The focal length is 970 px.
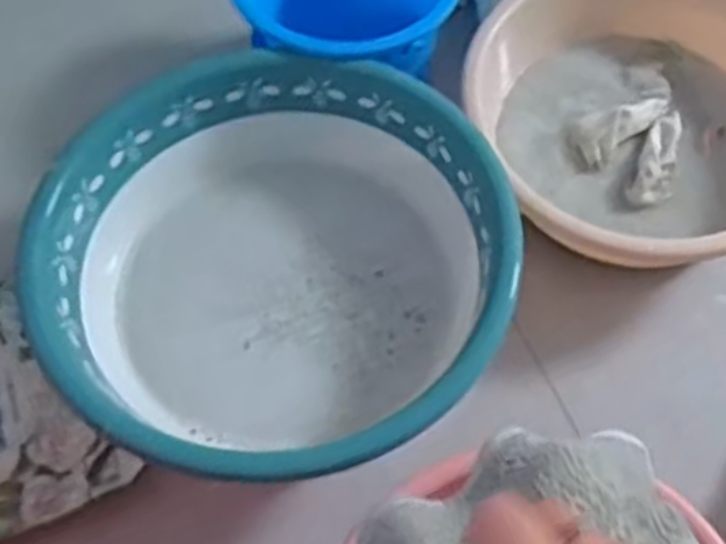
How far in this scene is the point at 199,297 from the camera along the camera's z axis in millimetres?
840

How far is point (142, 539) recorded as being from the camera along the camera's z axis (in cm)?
81.6

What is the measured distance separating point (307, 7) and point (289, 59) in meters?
0.175

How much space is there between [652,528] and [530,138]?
558 millimetres

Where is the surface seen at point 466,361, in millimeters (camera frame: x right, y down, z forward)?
(77, 68, 726)

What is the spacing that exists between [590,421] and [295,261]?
0.289 meters

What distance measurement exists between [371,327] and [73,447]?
256 millimetres

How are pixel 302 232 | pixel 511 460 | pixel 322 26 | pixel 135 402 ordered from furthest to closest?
1. pixel 322 26
2. pixel 302 232
3. pixel 135 402
4. pixel 511 460

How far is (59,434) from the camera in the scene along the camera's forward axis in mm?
807

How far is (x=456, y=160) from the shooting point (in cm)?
81.3

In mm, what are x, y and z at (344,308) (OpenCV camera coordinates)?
(-15, 31, 826)

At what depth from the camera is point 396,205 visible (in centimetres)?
86.7

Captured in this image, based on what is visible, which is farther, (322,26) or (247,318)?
(322,26)

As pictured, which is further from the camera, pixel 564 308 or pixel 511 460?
pixel 564 308

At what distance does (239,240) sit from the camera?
0.863 m

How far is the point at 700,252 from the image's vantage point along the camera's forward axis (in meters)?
0.774

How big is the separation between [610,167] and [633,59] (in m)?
0.150

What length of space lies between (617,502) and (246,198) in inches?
21.71

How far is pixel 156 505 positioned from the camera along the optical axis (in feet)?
2.720

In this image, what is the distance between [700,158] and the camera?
0.873 m

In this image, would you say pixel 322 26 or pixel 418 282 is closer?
pixel 418 282

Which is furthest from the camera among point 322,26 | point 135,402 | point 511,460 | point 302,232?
point 322,26

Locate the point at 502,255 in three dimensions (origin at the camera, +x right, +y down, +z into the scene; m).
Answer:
(0.109, -0.013, 0.753)
